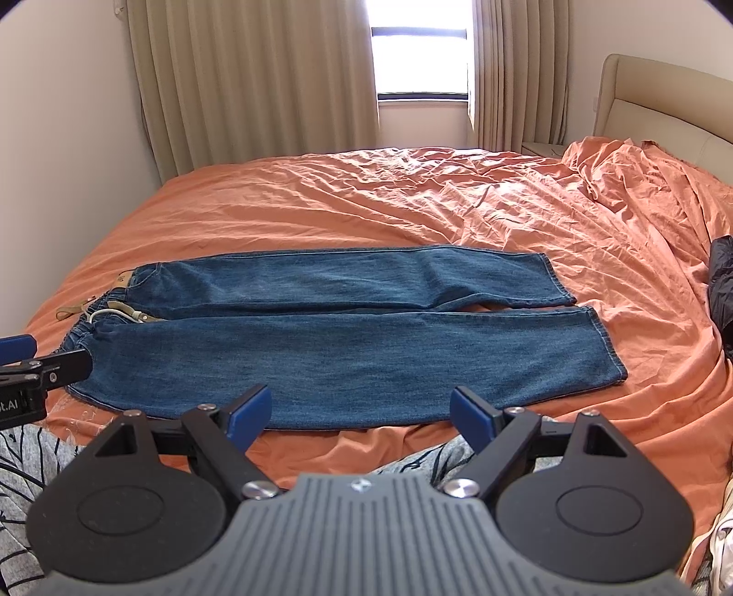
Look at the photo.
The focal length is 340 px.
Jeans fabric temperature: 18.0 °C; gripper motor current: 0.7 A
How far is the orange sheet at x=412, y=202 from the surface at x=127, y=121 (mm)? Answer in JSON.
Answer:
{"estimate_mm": 1737}
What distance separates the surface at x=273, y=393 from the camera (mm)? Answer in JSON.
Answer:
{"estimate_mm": 418}
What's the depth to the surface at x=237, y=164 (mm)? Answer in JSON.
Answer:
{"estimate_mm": 1300}
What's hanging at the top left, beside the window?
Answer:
A beige curtain
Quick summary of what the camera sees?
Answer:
A pair of blue jeans lies on a bed with an orange sheet, with a dark two-jaw gripper in the foreground and a curtained window behind.
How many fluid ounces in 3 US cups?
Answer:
24 fluid ounces
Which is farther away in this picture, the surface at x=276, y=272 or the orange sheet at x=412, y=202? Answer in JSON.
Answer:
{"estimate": "orange sheet at x=412, y=202"}
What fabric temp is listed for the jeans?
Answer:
18.0 °C
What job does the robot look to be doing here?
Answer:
Folding or handling a pair of jeans
